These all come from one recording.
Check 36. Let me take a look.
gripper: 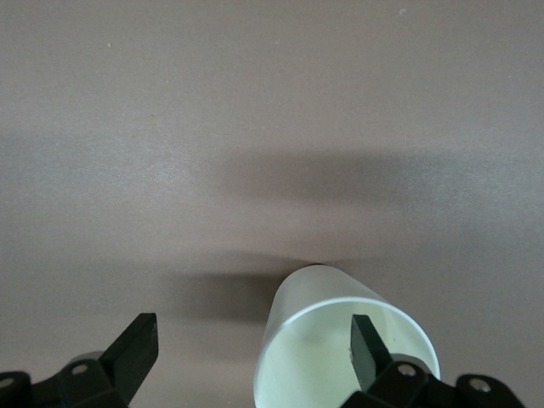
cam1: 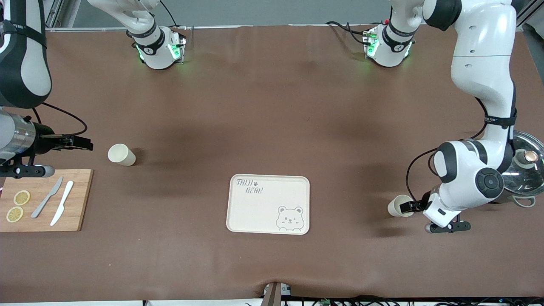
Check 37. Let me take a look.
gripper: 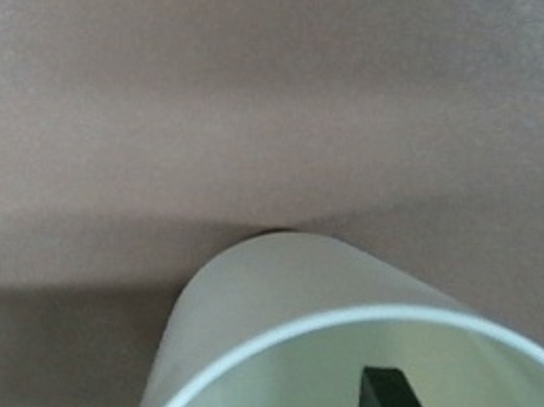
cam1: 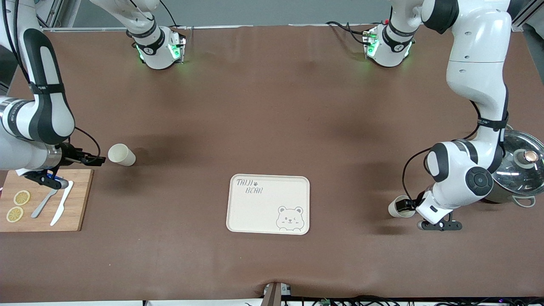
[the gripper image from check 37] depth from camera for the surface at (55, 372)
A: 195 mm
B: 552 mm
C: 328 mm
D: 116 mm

A

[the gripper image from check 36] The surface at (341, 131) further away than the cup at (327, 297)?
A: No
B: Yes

B

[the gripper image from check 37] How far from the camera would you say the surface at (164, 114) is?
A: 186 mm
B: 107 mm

A

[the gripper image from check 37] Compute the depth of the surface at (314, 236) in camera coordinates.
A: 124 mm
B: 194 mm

B

